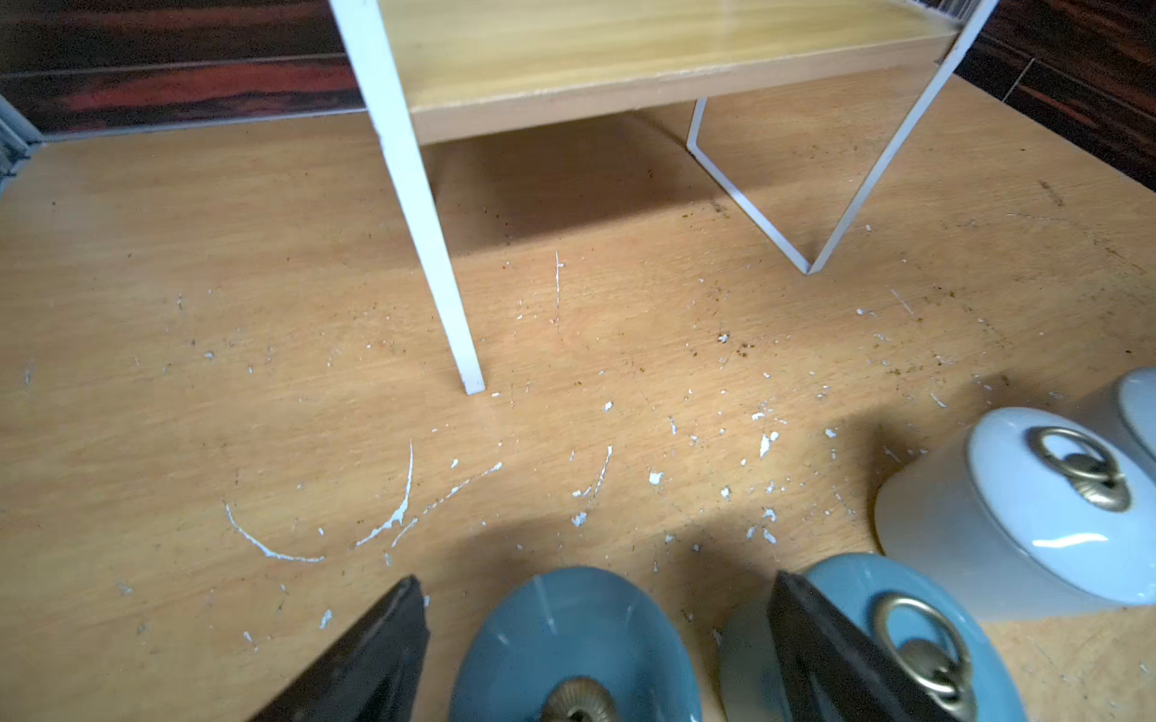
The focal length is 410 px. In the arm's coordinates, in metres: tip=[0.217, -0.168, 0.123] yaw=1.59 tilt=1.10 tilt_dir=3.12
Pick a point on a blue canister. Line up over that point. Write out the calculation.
Blue canister: pixel (573, 650)
Spot straight below the gripper: (584, 617)
Gap right in the picture ≈ -0.003 m
Gap up in the picture ≈ -0.008 m
Picture right, in the arm's axes = (cos(yaw), sin(yaw)) = (cos(1.59), sin(1.59)) = (-0.019, 1.000)
Picture up, in the arm's axes = (-sin(yaw), cos(yaw)) = (-1.000, -0.019)
Move = gap right × picture right + gap up × picture up = -0.003 × (-0.019, 1.000) + (-0.008) × (-1.000, -0.019) = (0.008, -0.003) m
New position = tip + move = (0.217, -0.168) + (0.008, -0.003) = (0.225, -0.171) m
Length of the move = √(0.008² + (-0.003)²) = 0.009 m
Lined up to begin with (within 0.02 m)? 0.009 < 0.02, so yes
